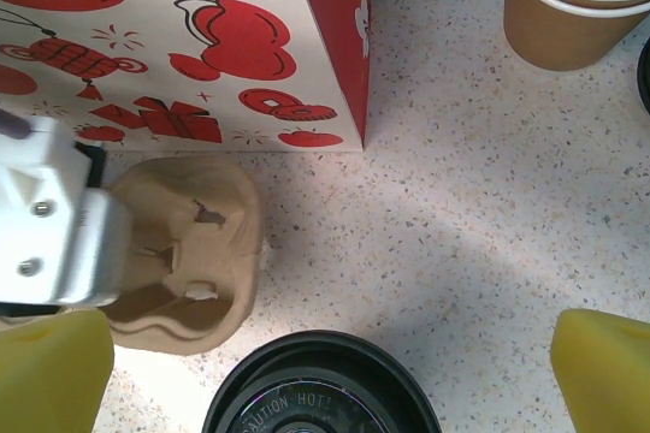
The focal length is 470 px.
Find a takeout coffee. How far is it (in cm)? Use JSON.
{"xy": [321, 401], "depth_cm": 15.7}
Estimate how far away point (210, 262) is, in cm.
30.1
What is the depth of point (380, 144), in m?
0.305
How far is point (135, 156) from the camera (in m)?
0.342
